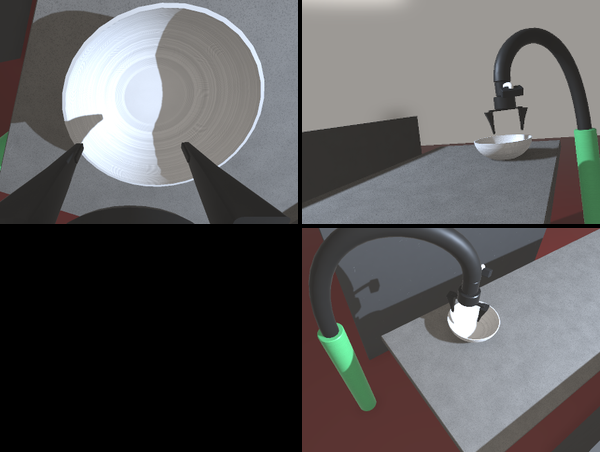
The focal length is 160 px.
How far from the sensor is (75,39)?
0.566 feet

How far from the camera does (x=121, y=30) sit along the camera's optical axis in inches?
5.40

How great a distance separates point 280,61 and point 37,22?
28.3cm

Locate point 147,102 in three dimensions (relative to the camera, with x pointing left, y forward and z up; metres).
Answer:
(0.003, 0.210, 0.012)

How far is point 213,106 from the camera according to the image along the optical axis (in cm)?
20.2

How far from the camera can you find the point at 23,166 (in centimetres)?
24.5

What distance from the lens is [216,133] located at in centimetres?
20.3

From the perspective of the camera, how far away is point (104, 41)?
13.8cm

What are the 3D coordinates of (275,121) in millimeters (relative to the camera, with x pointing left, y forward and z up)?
(-176, 244, -14)

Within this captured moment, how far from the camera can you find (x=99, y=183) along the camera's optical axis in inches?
10.79

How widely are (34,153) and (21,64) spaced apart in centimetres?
74.9

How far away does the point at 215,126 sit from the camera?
20.4 centimetres

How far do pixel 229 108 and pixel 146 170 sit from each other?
125mm

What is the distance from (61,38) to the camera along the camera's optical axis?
0.170 meters

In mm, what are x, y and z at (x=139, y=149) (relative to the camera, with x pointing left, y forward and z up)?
(13, 221, -53)
